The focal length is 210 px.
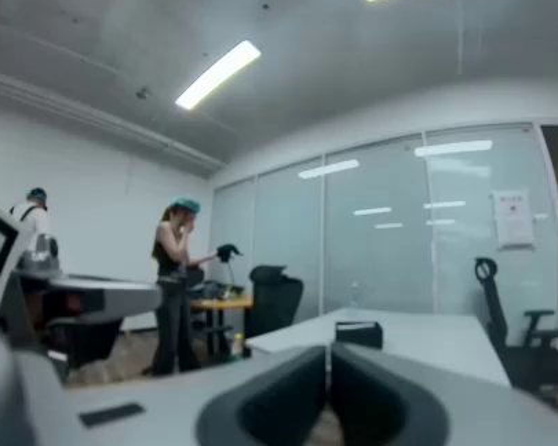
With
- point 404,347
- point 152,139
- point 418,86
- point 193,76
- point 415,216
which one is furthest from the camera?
point 152,139

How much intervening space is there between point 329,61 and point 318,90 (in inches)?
17.08

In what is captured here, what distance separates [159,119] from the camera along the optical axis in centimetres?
326.6

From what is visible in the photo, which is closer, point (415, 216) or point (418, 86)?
point (415, 216)

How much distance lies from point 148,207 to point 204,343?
7.423 ft

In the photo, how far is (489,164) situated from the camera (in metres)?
1.169

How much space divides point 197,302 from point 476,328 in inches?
82.71

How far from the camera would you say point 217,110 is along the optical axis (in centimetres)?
335.7

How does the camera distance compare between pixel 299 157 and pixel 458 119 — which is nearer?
pixel 458 119

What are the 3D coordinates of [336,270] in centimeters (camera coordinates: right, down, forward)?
(56.5, 47.1, 195.0)

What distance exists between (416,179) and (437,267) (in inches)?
32.27

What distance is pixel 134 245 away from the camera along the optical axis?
2997 mm

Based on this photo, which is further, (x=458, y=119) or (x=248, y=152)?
(x=248, y=152)

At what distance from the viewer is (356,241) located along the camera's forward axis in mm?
1877

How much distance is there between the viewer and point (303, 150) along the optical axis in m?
2.596

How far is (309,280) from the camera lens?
2.138 m

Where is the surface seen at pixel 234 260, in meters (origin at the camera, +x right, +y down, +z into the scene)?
(-0.654, 0.544, 3.042)

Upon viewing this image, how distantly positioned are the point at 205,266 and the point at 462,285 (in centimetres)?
363.7

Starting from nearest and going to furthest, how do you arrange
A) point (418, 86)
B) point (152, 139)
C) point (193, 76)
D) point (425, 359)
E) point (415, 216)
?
point (425, 359), point (415, 216), point (418, 86), point (193, 76), point (152, 139)

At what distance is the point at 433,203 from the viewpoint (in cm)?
145.8

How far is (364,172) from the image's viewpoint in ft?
6.452

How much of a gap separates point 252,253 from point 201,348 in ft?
4.650

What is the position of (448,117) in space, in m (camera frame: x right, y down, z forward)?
(1.554, -1.085, 1.479)
